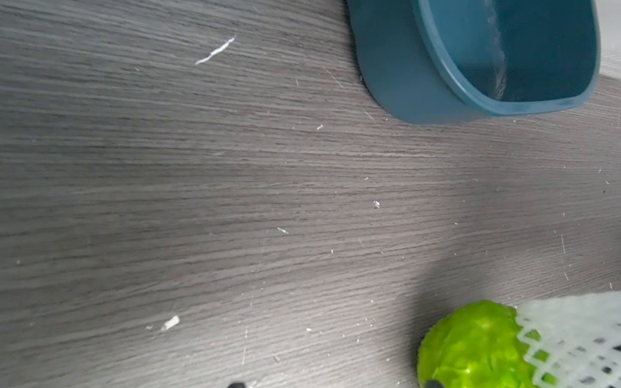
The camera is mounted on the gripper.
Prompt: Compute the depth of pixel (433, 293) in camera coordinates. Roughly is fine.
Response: 21 centimetres.

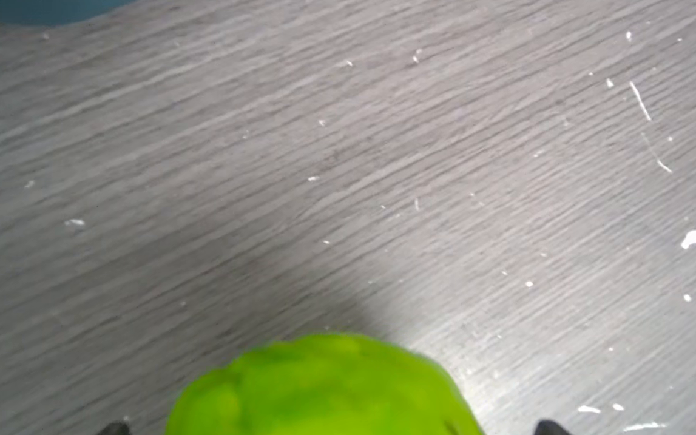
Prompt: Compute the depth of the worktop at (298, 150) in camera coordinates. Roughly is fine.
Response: 13 centimetres.

